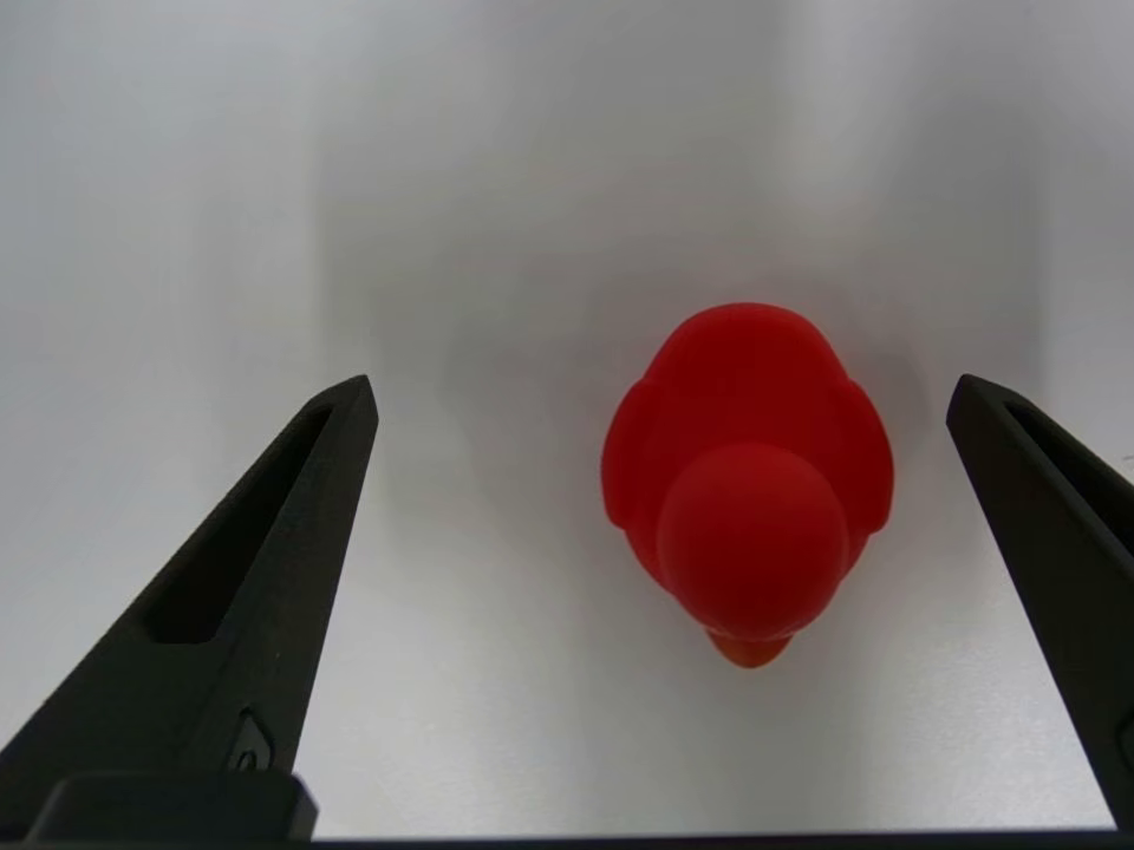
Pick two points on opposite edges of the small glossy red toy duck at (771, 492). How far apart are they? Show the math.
Real span ≈ 4.4 cm
Edge pixels: (652, 362), (845, 573)
Span in pixels = √((845 − 652)² + (573 − 362)²) = 286 px
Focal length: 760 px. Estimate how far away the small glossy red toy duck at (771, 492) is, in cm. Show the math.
Distance from the camera = focal length × real span ÷ span in pixels = 760 × 4.4 ÷ 286 = 11.7 cm
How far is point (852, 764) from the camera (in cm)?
13.9
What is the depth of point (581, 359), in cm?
14.5
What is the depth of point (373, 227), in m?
0.150
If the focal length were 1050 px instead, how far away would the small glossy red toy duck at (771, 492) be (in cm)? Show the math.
Distance from the camera = focal length × real span ÷ span in pixels = 1050 × 4.4 ÷ 286 = 16.2 cm
